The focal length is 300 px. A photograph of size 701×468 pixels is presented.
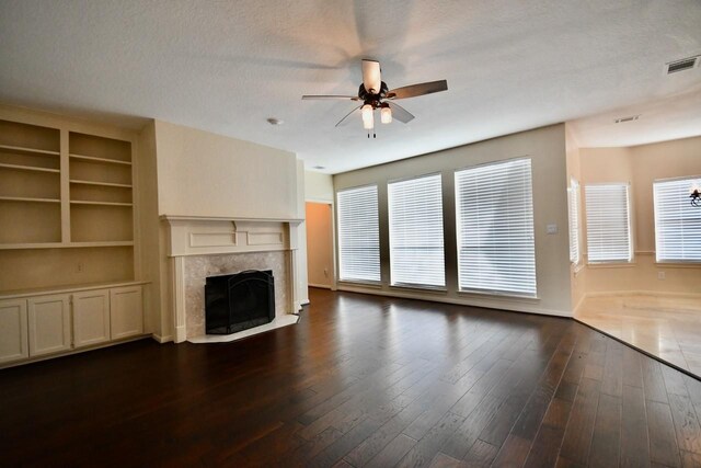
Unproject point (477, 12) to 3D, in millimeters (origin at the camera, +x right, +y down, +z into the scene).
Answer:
(900, -1574, 2111)

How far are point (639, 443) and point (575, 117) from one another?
13.1ft

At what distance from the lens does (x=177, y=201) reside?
3951 mm

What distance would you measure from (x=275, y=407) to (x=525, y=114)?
14.6 ft

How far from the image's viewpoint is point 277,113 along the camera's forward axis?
3.71 metres

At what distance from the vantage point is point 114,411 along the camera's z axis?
2.30 m

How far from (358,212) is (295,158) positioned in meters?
2.11

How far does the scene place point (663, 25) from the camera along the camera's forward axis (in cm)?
231

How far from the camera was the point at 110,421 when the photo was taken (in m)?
2.17

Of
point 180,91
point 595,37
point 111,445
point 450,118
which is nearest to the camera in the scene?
point 111,445

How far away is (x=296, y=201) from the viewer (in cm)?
552

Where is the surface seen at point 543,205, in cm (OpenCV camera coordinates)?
(292, -43, 449)

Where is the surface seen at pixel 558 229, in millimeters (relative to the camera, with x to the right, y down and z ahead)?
(3056, -65, 4371)

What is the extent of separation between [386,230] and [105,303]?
188 inches

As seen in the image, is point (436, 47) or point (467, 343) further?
point (467, 343)

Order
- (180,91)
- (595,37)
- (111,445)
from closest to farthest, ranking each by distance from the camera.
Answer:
(111,445), (595,37), (180,91)

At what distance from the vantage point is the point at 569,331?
12.4 ft

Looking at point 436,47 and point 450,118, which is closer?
point 436,47

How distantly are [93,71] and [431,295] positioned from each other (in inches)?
222

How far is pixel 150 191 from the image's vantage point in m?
3.94

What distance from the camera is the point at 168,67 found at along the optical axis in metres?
2.69

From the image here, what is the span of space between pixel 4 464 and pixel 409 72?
407 centimetres

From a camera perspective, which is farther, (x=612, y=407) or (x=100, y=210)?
(x=100, y=210)
